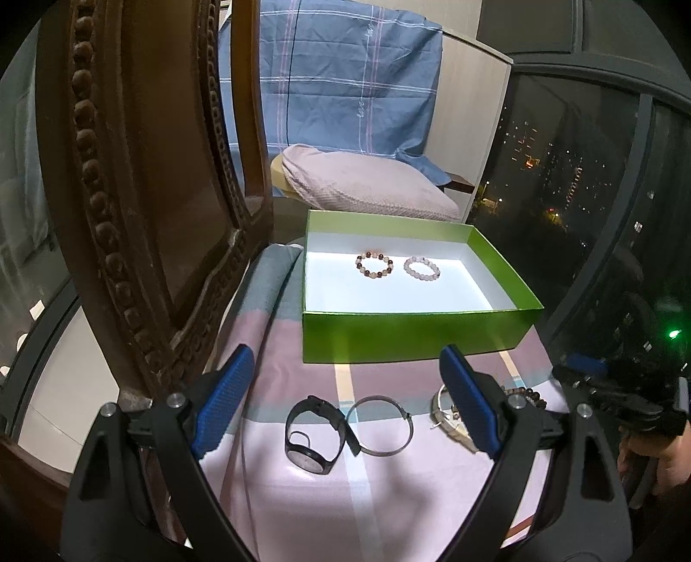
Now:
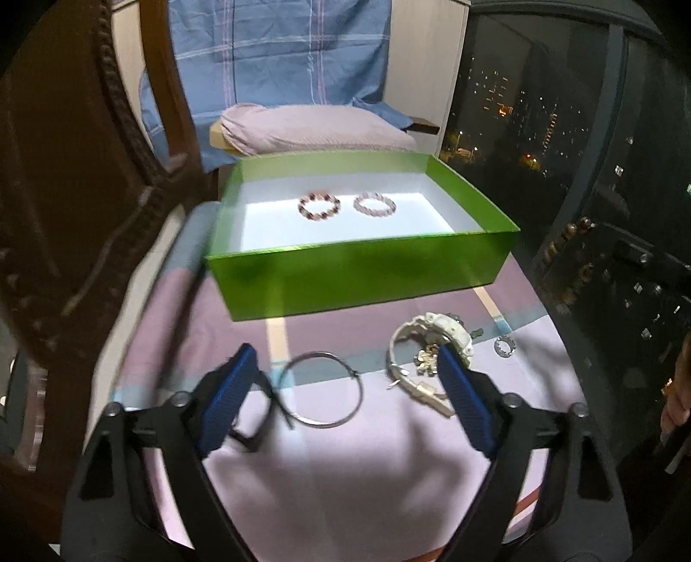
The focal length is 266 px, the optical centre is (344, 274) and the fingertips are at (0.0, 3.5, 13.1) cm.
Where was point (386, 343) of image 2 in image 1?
[432, 394]
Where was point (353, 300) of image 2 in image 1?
[405, 356]
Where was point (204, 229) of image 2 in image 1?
[275, 273]
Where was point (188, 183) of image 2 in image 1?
[263, 226]
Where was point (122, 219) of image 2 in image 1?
[217, 260]
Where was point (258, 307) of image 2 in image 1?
[328, 354]
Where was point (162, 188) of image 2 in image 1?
[246, 230]
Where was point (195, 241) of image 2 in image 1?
[268, 284]
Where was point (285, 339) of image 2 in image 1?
[350, 383]
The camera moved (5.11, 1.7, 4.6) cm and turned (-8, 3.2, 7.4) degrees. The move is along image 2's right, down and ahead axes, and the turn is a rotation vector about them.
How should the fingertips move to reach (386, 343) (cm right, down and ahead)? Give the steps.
Match in image 1: (432, 394)
Lens distortion: too large to triangulate
Depth by eye ≈ 20.9 cm
Right of the camera ≈ 3.4 cm
Down from the camera ≈ 5.6 cm
From the fingertips = (right, down, depth) - fingertips = (3.4, 5.6, 20.9) - (0.0, 3.5, 13.1) = (3.4, 2.1, 7.8) cm
Between the fingers? no
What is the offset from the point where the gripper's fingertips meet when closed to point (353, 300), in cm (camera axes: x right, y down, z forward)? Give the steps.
Match in image 1: (405, 356)
Lens distortion: too large to triangulate
Depth by eye ≈ 22.7 cm
Right of the camera = (x - centre x) · depth / focal length = (353 - 344) · 22.7 / 266 = 0.8 cm
Down from the camera = (y - centre y) · depth / focal length = (300 - 274) · 22.7 / 266 = 2.2 cm
From the fingertips = (right, down, depth) - fingertips = (0.8, 2.2, 22.7) - (0.0, 3.5, 13.1) = (0.8, -1.3, 9.6) cm
Between the fingers? no
